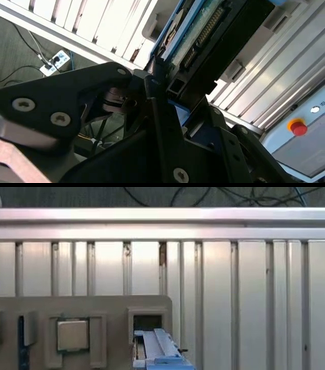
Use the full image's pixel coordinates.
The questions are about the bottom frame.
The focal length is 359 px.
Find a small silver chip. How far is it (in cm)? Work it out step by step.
Location: (71, 334)
Endpoints: (57, 335), (88, 335)
Apparent size = 88 - 57 = 31 px
Physical size ≈ 3.2 cm
Depth = focal length * physical size / apparent size = 359 * 3.2 / 31 = 37.1 cm
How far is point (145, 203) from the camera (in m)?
1.241
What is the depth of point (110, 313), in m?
0.387
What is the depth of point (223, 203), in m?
1.248
